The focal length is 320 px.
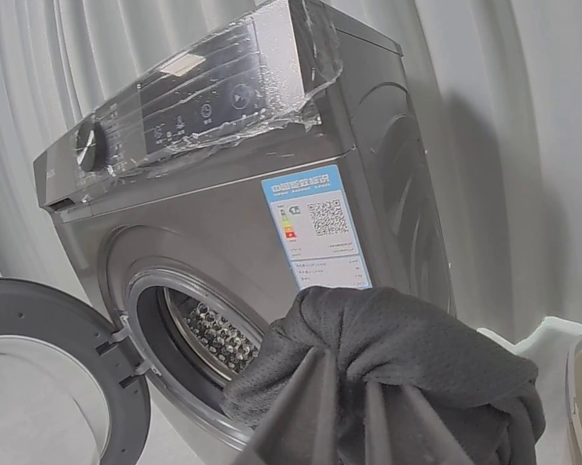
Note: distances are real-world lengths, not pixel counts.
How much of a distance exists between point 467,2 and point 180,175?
650 mm

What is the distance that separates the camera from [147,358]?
0.59 m

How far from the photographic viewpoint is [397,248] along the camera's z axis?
0.29 metres

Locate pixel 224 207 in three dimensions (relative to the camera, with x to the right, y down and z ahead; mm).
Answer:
(-61, -22, 293)

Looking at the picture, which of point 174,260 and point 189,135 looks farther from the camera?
point 174,260

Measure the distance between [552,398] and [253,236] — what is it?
2.694 ft

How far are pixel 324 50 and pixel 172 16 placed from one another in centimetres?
91.1

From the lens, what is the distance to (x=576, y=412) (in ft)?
0.92

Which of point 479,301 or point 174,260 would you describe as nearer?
point 174,260

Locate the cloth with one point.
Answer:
[404,346]

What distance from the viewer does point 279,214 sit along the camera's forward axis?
26.6 cm

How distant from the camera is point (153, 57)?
956mm

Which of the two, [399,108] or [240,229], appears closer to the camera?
[240,229]

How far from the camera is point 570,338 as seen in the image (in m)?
0.69

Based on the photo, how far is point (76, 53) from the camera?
3.530 ft

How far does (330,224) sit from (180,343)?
1.592ft

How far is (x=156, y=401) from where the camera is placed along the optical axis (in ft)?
2.20

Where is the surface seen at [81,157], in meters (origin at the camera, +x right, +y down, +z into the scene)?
(-0.265, -0.083, 0.363)
